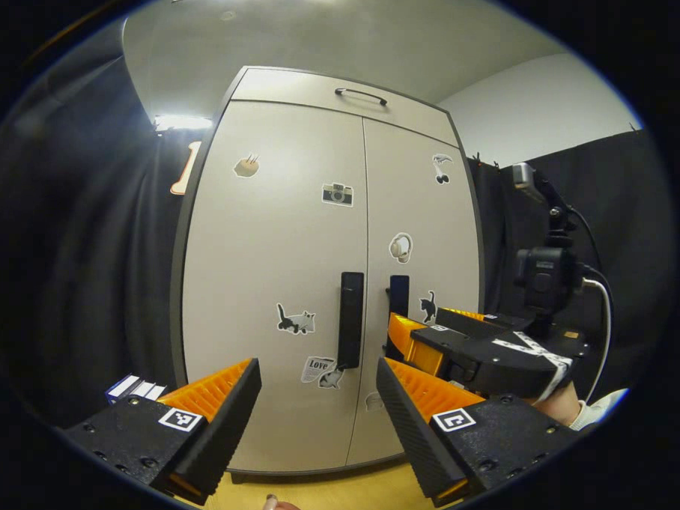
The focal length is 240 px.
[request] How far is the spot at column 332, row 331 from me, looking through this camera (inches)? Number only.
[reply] 12.2
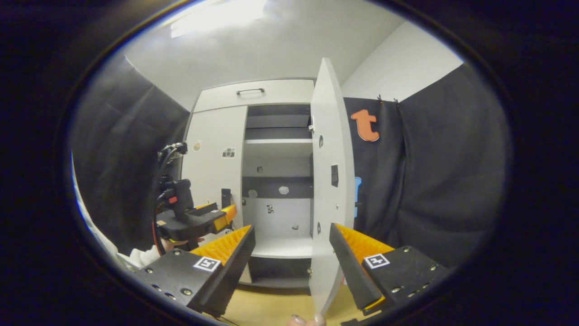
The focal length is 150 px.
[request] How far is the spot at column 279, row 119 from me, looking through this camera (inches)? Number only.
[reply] 23.2
